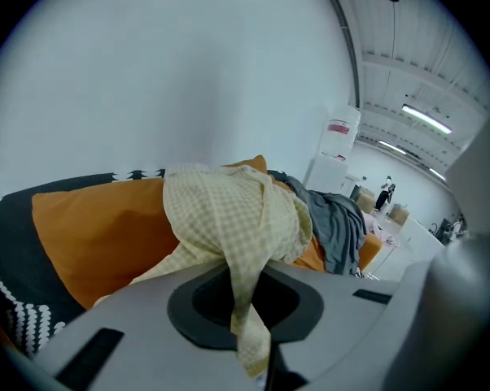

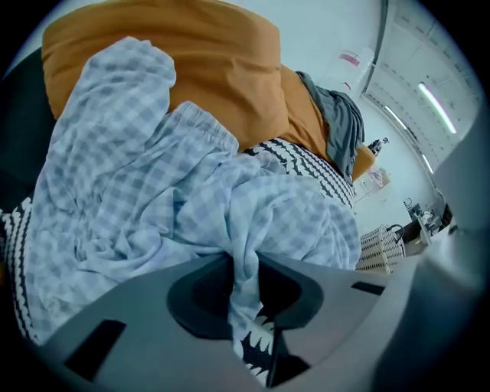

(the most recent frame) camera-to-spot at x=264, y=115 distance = 18.2cm.
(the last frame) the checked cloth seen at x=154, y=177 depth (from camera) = 9.6cm.
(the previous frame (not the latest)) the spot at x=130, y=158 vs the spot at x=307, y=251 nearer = The spot at x=130, y=158.
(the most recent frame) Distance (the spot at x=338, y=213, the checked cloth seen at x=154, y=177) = 28.0cm.
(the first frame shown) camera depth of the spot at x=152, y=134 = 22.8cm.
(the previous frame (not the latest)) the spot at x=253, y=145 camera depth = 47.0cm.
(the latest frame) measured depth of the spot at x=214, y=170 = 11.6cm.
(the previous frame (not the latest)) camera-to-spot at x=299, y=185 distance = 51.4cm.
